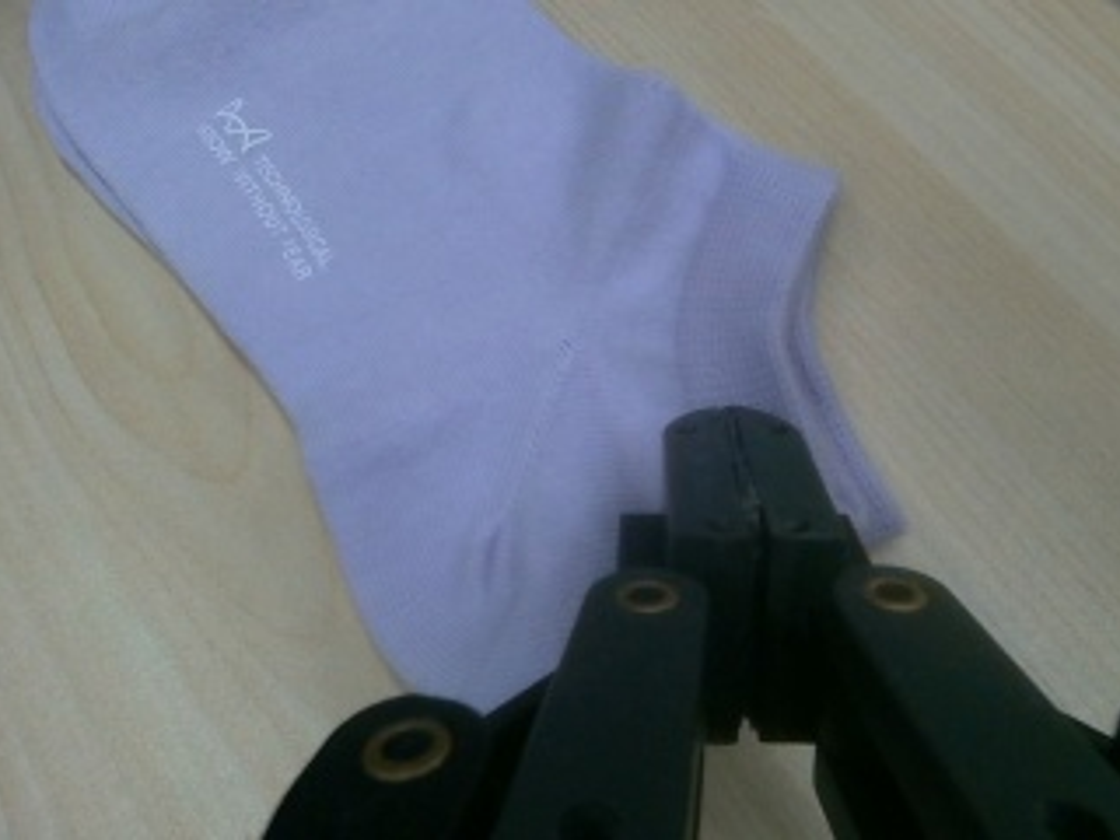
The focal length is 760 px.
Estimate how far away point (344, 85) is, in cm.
14.7
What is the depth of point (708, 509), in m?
0.075
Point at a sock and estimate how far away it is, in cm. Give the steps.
Pixel: (491, 253)
Edges: (275, 391), (702, 116)
Apparent size = √((702 - 275)² + (391 - 116)²) = 508 px
Actual size ≈ 8.9 cm
Distance = focal length · actual size / apparent size = 760 · 8.9 / 508 = 13.3 cm
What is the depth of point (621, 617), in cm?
6.3
